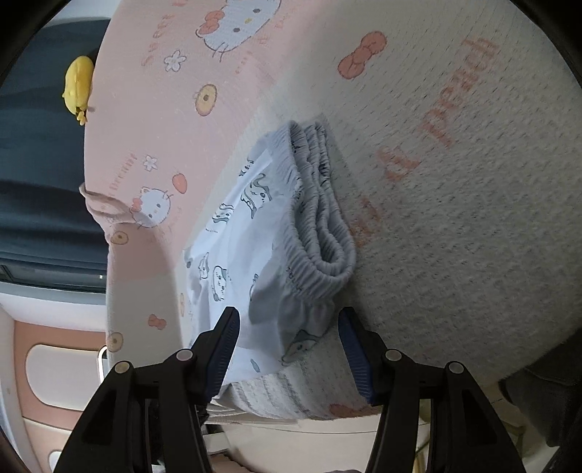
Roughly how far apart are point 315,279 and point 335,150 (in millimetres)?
106

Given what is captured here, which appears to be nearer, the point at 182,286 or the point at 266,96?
the point at 266,96

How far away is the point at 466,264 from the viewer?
0.088 m

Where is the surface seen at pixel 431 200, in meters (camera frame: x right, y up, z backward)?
(0.077, 0.027, -0.104)

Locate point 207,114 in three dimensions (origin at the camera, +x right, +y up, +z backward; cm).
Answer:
(-17.9, 28.9, -39.2)

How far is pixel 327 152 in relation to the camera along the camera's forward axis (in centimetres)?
16.7

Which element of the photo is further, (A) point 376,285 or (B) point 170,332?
(B) point 170,332

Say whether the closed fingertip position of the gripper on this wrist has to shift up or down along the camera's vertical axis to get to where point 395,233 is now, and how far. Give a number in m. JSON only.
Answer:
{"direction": "up", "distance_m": 0.046}

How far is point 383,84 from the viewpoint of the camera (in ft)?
0.400

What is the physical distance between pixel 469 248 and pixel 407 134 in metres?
0.078

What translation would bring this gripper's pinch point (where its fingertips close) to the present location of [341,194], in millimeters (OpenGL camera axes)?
(35, 76, -26)

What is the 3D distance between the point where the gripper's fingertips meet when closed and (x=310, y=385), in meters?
0.089

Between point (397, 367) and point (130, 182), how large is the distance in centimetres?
82.3

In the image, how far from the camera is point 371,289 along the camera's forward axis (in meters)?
0.132

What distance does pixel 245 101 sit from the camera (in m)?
0.306

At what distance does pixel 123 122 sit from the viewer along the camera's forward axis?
1.393ft

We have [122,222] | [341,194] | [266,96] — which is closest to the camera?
[341,194]

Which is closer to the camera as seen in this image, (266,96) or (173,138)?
(266,96)

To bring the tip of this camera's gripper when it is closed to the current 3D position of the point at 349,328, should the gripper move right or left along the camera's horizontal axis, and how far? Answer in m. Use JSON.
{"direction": "right", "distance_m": 0.028}

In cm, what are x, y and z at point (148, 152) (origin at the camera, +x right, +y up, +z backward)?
(-41.9, 28.3, -51.6)

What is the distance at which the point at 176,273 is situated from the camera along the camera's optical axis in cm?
63.1

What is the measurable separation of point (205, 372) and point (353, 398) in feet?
0.375

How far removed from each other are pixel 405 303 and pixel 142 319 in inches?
26.60

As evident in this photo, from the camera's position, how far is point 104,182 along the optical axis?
1.838ft

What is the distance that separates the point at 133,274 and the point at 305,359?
2.138 ft

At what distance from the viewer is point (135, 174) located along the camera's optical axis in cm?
56.7

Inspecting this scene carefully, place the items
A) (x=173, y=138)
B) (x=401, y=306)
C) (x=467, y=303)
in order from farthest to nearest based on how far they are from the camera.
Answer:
(x=173, y=138)
(x=401, y=306)
(x=467, y=303)
